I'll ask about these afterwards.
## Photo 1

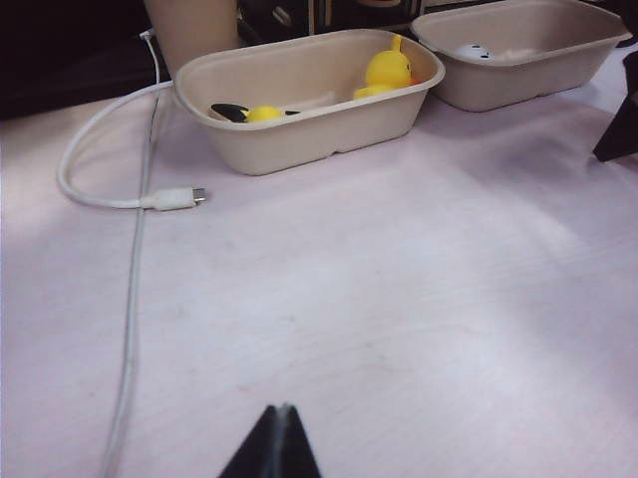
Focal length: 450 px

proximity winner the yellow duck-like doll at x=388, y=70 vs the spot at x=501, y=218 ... spot at x=501, y=218
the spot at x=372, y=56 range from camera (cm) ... 37.1
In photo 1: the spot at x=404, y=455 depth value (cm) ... 17.9
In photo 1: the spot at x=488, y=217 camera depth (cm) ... 28.0
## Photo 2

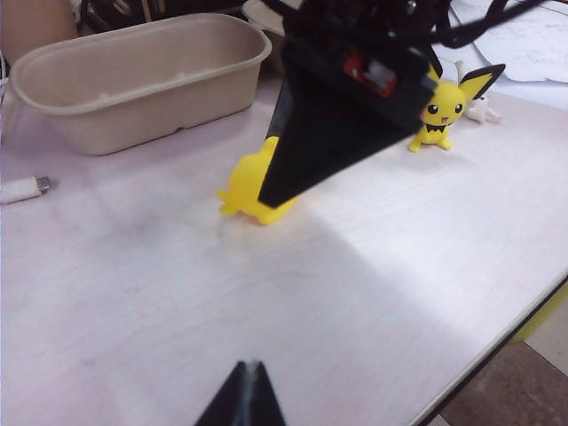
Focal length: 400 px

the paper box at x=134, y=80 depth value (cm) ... 35.0
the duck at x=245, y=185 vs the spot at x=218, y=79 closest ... duck at x=245, y=185
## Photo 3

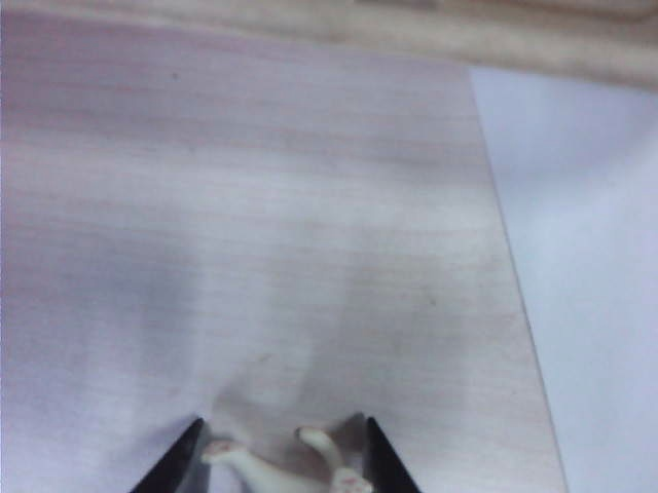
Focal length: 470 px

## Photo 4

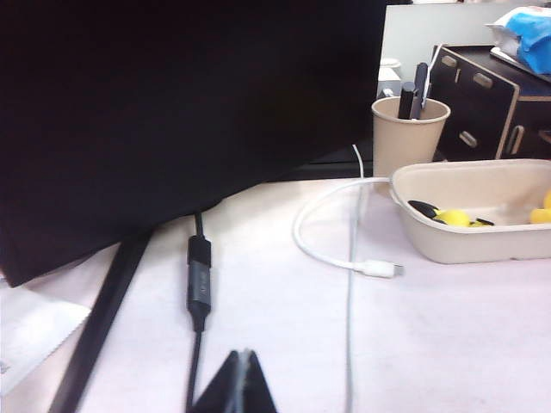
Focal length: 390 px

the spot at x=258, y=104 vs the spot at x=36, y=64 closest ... spot at x=36, y=64
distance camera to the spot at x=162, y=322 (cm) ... 28.5
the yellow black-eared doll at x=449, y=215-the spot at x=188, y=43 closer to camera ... spot at x=188, y=43
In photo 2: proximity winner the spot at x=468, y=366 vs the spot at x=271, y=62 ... spot at x=468, y=366
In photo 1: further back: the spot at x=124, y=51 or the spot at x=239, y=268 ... spot at x=124, y=51
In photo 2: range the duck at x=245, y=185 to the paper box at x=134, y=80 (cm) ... 19.1
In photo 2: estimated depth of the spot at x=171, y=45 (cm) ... 35.5
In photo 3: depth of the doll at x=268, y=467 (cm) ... 10.1
